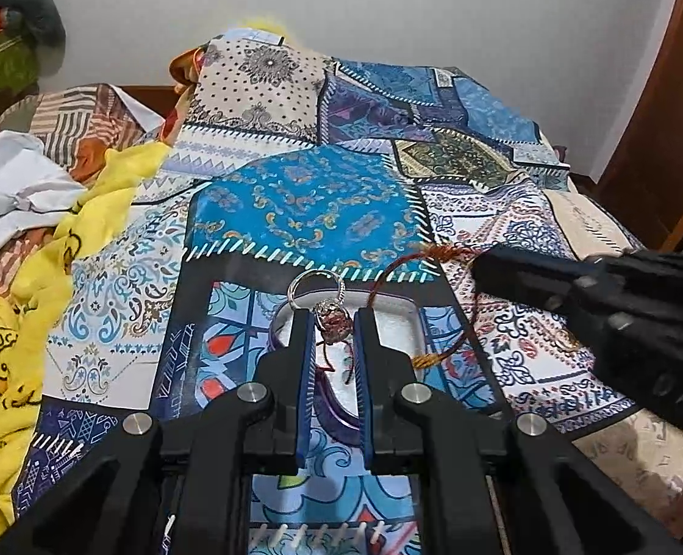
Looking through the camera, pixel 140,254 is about 269 millimetres away.
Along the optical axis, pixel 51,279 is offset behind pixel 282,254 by 80 millimetres.
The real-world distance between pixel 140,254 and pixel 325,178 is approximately 209 millimetres.
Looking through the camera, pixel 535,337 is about 244 millimetres away.
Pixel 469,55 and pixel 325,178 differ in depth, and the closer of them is pixel 325,178.
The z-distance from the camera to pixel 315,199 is 358 millimetres.
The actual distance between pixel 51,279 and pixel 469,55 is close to 1690 millimetres.
